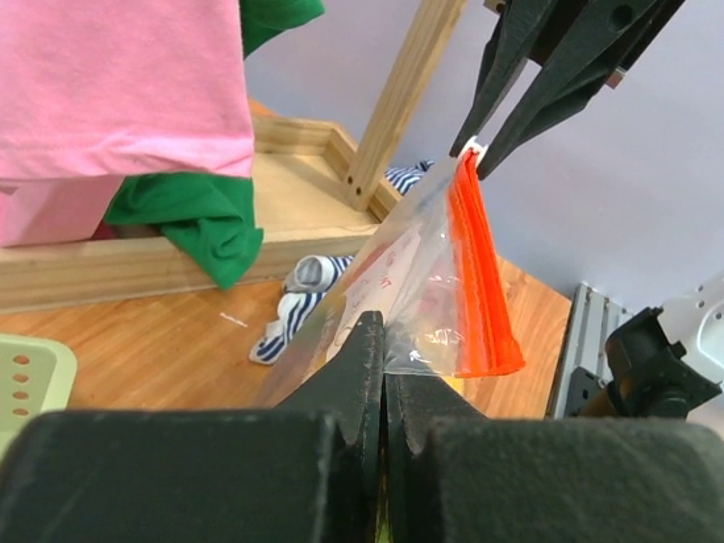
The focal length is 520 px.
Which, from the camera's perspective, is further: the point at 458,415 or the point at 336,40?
the point at 336,40

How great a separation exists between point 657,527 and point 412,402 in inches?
2.22

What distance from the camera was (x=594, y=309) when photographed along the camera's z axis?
72.2 cm

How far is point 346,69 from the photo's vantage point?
78.4 centimetres

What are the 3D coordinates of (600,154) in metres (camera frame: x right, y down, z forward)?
(0.323, -0.157, 0.676)

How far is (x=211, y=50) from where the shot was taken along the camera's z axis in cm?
23.0

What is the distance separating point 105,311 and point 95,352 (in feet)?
0.138

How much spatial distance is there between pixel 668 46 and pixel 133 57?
2.022ft

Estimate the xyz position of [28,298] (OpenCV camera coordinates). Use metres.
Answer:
(-0.246, 0.020, 0.387)

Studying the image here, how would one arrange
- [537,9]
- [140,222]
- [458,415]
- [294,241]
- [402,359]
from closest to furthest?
[458,415] → [402,359] → [537,9] → [140,222] → [294,241]

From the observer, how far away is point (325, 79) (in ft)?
2.645

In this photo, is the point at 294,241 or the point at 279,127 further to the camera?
the point at 279,127

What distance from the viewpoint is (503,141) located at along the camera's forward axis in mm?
217

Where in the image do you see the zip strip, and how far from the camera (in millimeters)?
[475, 274], 144 millimeters

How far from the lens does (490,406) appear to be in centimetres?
50.1

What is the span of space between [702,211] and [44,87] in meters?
0.725

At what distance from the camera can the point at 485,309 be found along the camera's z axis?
134 mm

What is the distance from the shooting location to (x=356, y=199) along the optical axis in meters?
0.661
